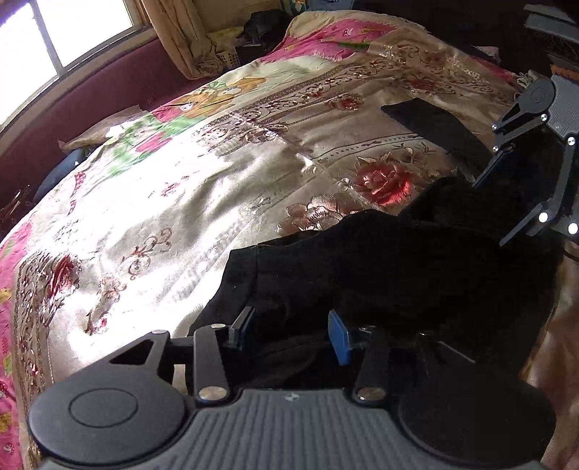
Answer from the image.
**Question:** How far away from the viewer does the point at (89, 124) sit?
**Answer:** 1201 millimetres.

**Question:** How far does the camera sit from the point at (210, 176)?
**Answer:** 423 millimetres.

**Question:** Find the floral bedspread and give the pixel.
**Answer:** (216, 180)

